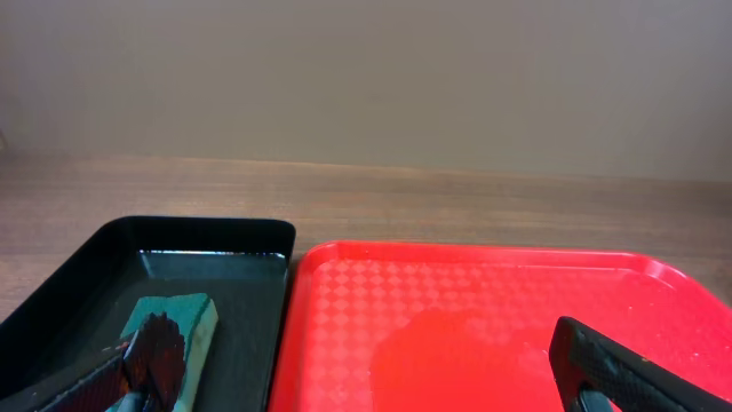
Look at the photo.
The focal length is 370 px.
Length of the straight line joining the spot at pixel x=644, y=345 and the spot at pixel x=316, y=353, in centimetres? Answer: I'd say 28.4 centimetres.
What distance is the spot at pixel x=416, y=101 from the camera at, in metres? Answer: I'd estimate 0.576 metres.
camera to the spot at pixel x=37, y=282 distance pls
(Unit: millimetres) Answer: Close to 339 millimetres.
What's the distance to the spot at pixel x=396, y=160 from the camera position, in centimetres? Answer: 62.6 centimetres or so.
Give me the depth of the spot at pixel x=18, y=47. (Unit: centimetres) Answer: I'd say 51.1 centimetres.
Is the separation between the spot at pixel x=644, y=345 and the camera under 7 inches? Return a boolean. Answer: false
